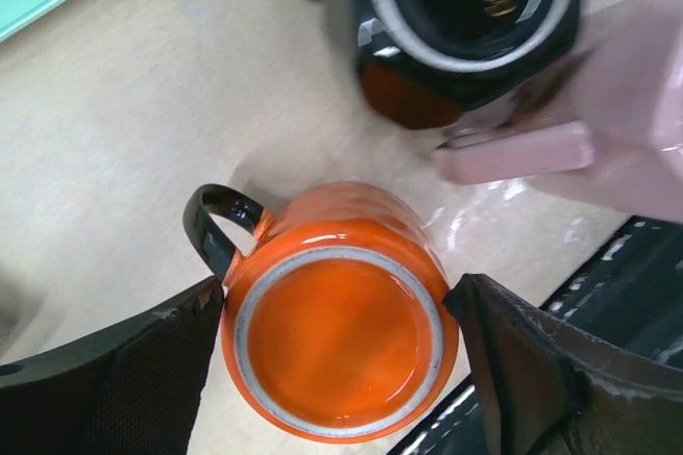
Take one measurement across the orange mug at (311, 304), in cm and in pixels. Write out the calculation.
True size ≈ 7.2 cm
Endpoints: (221, 332), (440, 266)
Apparent size = √((440 - 221)² + (332 - 266)²) = 229 px
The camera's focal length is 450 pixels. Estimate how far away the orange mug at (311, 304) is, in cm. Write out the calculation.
Distance = focal length × true size / apparent size = 450 × 7.2 / 229 = 14.1 cm
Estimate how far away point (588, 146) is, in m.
0.136
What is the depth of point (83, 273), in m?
0.232
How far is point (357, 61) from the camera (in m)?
0.116
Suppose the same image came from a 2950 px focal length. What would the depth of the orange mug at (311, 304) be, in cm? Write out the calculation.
Distance = focal length × true size / apparent size = 2950 × 7.2 / 229 = 92.8 cm
